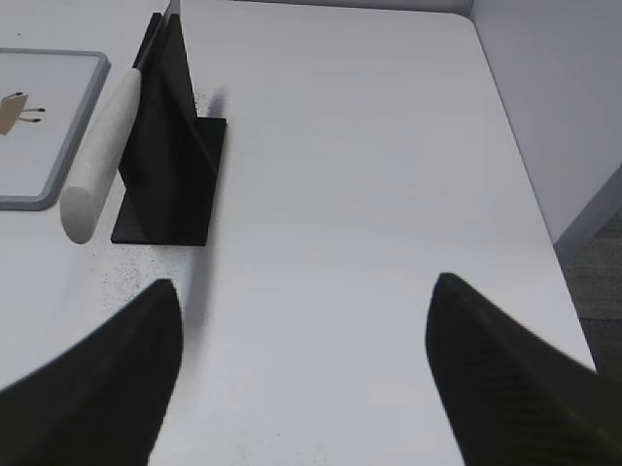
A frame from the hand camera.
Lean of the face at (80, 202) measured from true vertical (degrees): 37 deg
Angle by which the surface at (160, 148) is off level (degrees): 89 deg
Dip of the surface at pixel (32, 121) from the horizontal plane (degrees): 1 deg
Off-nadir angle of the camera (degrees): 35 deg
